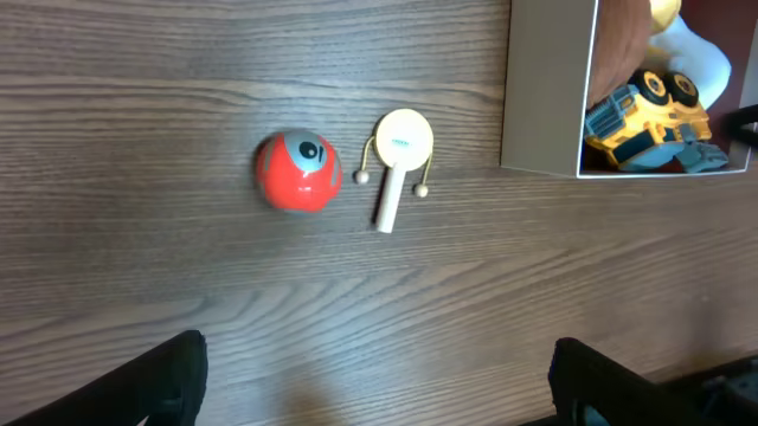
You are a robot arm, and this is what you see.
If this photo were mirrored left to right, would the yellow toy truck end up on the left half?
yes
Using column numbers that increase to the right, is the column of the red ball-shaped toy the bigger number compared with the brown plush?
no
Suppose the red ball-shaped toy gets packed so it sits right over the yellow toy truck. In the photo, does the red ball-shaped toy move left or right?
right
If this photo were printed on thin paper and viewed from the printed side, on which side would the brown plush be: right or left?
right
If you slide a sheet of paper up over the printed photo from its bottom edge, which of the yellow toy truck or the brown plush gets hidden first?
the yellow toy truck
